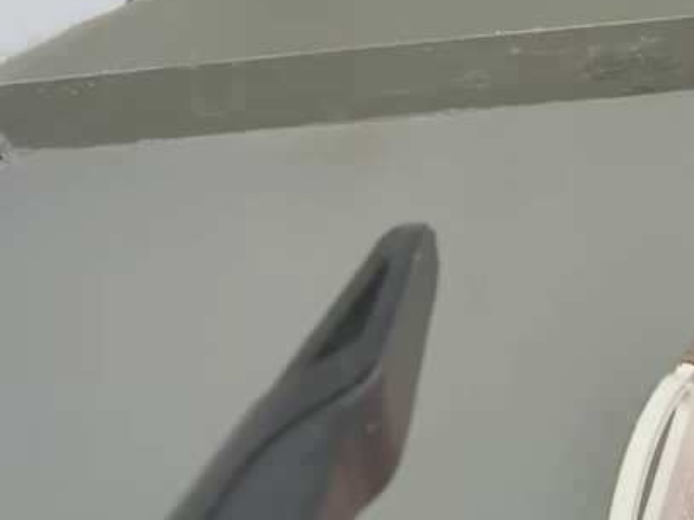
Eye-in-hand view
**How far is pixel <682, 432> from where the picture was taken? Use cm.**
34.9cm

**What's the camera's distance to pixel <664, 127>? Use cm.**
64.1cm

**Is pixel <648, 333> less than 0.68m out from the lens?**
yes

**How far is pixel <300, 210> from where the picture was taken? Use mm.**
703mm

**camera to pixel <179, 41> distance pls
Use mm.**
776mm

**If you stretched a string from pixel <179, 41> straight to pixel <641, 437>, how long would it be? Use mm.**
586mm

